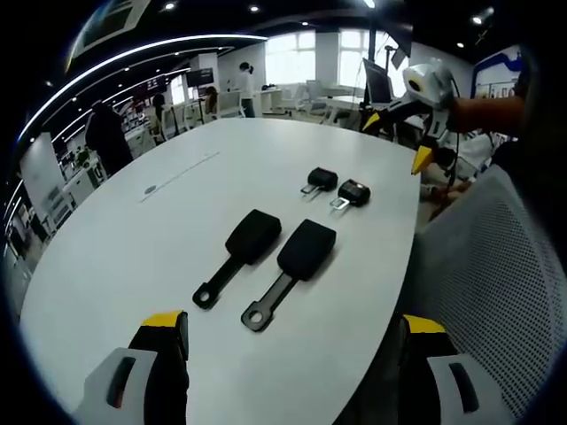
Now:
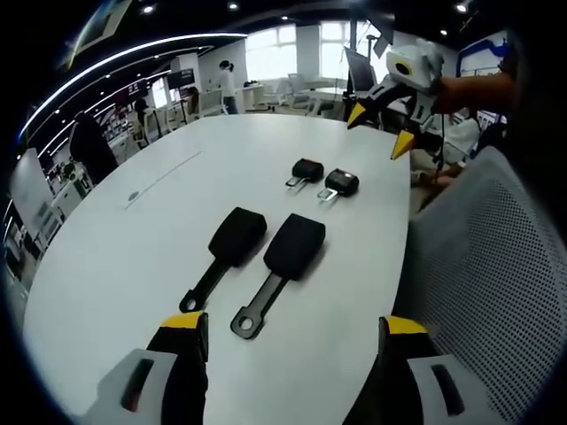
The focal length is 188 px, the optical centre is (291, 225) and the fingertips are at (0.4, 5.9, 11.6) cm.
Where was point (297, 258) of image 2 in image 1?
[308, 261]
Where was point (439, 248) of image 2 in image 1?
[442, 260]
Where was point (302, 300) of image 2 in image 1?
[310, 300]
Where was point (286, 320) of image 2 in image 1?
[294, 317]
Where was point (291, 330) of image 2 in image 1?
[298, 326]
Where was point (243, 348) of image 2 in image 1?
[251, 339]
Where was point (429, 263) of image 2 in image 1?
[431, 273]
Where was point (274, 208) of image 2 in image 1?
[288, 212]
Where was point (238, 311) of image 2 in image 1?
[249, 305]
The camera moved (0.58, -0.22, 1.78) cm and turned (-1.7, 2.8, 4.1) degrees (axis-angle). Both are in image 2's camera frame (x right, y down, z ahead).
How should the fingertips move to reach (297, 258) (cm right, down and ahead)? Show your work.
Same point in image 1: (308, 261)
Lens distortion: small
Without the rotation = (308, 261) rotated by (1.7, -2.8, -4.1) degrees = (301, 254)
Shift in x = 301 - 297 = 4 px, too small to triangulate
Depth: about 20.4 cm
Right of the camera = (x - centre x) * depth / focal length = (297 - 291) * 20.4 / 188 = 0.7 cm
Down from the camera = (y - centre y) * depth / focal length = (258 - 225) * 20.4 / 188 = 3.6 cm
From the fingertips = (right, down, depth) - fingertips = (0.7, 3.6, 20.4) - (0.4, 5.9, 11.6) = (0.3, -2.3, 8.8) cm
Would closing now pinch that exact spot? no
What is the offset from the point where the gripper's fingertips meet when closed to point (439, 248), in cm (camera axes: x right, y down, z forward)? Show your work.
Same point in image 1: (442, 260)
Lens distortion: too large to triangulate
Depth: about 18.1 cm
Right of the camera: about 18.5 cm
Down from the camera: about 2.9 cm
From the fingertips = (right, down, depth) - fingertips = (18.5, 2.9, 18.1) - (0.4, 5.9, 11.6) = (18.1, -3.0, 6.5) cm
Would closing now pinch that exact spot? no
